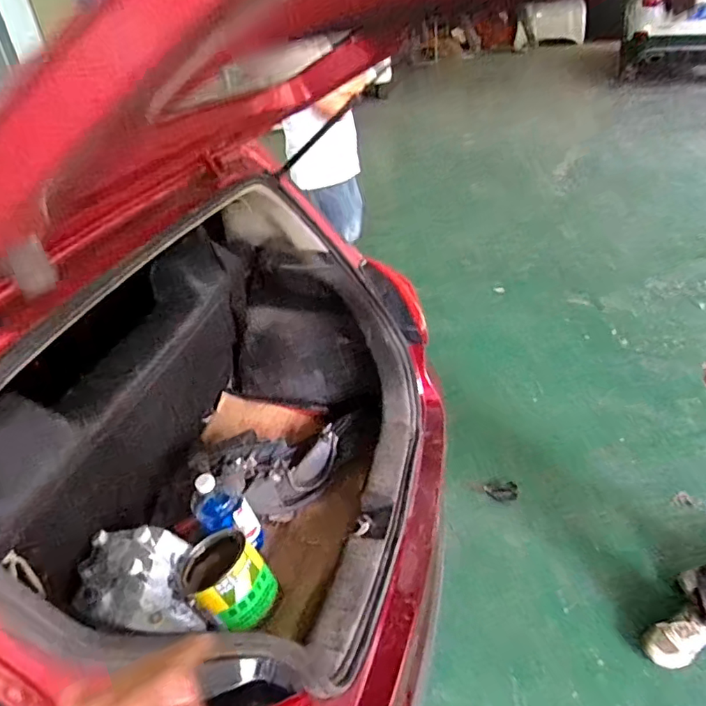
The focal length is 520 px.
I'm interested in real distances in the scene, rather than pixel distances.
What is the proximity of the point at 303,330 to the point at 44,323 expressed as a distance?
91.4 centimetres

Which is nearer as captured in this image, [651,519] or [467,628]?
[467,628]

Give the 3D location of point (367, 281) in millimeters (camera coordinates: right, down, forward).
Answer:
(37, -186, 1360)

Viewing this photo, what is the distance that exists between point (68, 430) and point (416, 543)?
2.399 feet

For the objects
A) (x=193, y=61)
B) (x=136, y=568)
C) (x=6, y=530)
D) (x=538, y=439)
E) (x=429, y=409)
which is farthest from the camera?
(x=538, y=439)

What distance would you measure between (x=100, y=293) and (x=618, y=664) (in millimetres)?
1598

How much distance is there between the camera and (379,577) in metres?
1.04

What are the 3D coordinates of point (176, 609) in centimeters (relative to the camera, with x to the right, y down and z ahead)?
(-37.2, 54.1, 110.1)

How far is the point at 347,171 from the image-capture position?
98.86 inches

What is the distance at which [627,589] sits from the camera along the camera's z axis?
4.993ft

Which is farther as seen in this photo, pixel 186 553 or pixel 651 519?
pixel 651 519

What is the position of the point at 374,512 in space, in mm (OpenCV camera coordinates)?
(49, 356, 1165)

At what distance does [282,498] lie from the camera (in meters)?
1.34

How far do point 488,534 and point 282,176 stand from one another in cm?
131.2

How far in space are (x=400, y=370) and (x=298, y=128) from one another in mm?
1378

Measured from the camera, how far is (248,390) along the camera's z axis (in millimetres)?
1730

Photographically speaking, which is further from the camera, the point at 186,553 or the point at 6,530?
the point at 186,553

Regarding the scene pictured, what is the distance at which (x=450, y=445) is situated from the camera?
2052 millimetres

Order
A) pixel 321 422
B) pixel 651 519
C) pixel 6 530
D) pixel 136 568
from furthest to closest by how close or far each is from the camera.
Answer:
pixel 651 519
pixel 321 422
pixel 136 568
pixel 6 530

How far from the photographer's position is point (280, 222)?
4.462 feet

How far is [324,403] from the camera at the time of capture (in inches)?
63.46

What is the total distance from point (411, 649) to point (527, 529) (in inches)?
35.60

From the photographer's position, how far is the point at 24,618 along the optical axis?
0.58 metres
